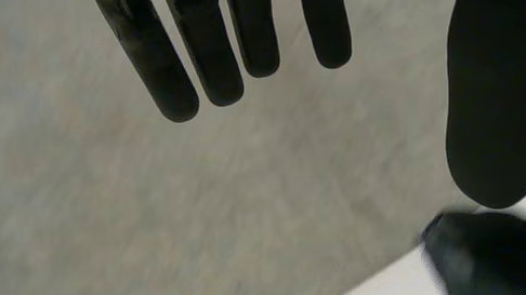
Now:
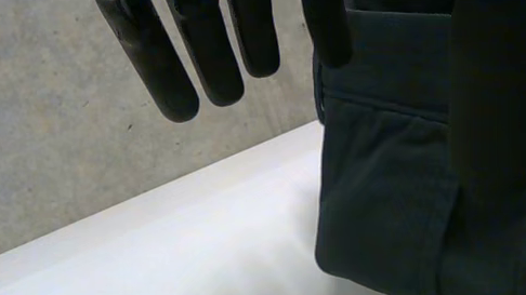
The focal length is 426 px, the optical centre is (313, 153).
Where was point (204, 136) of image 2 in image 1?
[306, 286]
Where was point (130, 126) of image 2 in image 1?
[239, 288]
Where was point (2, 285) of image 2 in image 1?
out of view
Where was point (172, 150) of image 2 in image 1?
out of view
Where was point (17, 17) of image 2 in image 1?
[140, 206]
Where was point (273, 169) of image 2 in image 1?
out of view
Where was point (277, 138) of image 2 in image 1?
[377, 278]
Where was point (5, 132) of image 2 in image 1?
out of view
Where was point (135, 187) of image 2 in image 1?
out of view
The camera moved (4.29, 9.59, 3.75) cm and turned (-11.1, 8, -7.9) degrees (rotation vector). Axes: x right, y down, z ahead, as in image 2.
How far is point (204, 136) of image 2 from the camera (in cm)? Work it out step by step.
In image 1: (306, 286)
Lens distortion: small
Corrected for the turn = (306, 286) rotated by (11.1, -8, 7.9) degrees = (235, 195)
Shift in y = 195 - 136 = 59 px
Pixels from centre = 195 - 153 = 42 px
Depth = (focal length * move down - pixels from centre * move ahead) / shift = (426 * 9.59 - 42 * 3.75) / 59 = (4085.34 - 157.5) / 59 = 3927.84 / 59 = 66.6 cm
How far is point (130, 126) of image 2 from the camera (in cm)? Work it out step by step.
In image 1: (239, 288)
Lens distortion: small
Corrected for the turn = (239, 288) rotated by (11.1, -8, 7.9) degrees = (168, 189)
Shift in y = 189 - 126 = 63 px
Pixels from centre = 189 - 153 = 36 px
Depth = (focal length * move down - pixels from centre * move ahead) / shift = (426 * 9.59 - 36 * 3.75) / 63 = (4085.34 - 135) / 63 = 3950.34 / 63 = 62.7 cm
